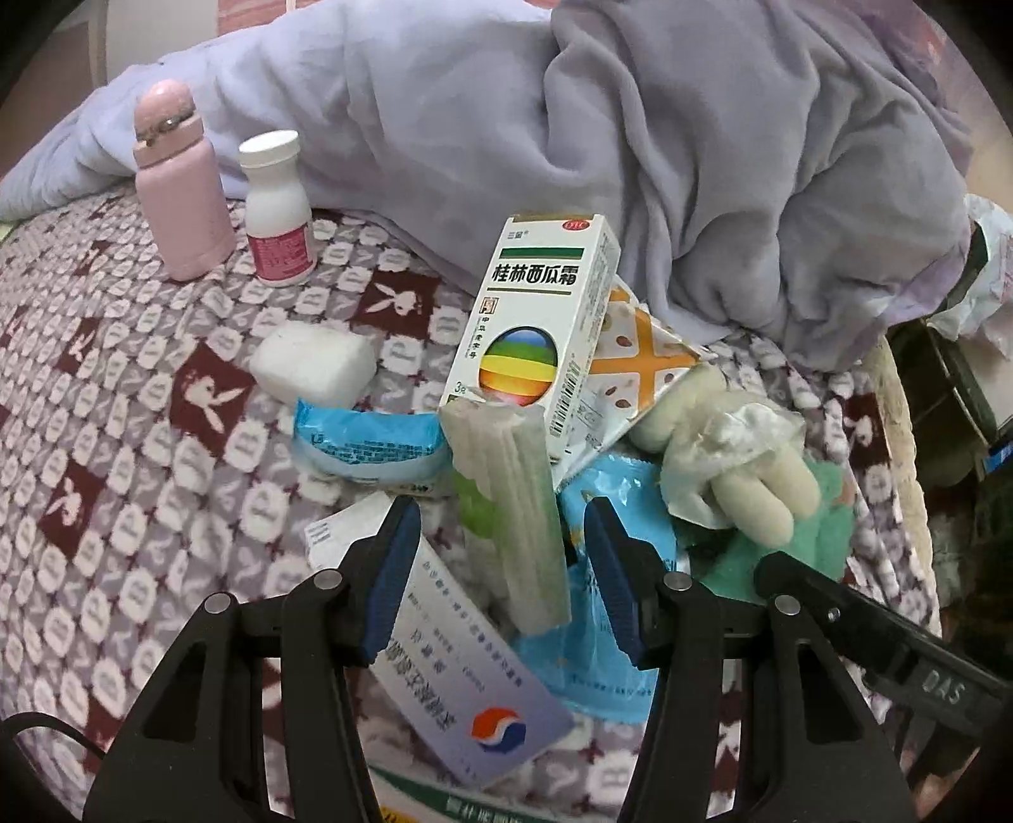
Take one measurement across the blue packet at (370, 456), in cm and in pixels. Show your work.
Actual span ≈ 2.9 cm
Edge pixels: (368, 485), (374, 412)
Span in the image = sqrt((374 - 368)^2 + (485 - 412)^2) = 73 px
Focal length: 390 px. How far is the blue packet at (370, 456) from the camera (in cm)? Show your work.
Depth = focal length * actual span / span in the image = 390 * 2.9 / 73 = 15.5 cm
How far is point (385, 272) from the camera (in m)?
0.256
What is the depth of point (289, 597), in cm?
6.7
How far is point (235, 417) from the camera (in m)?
0.178
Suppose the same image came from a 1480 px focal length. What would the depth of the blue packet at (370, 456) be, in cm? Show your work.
Depth = focal length * actual span / span in the image = 1480 * 2.9 / 73 = 58.8 cm
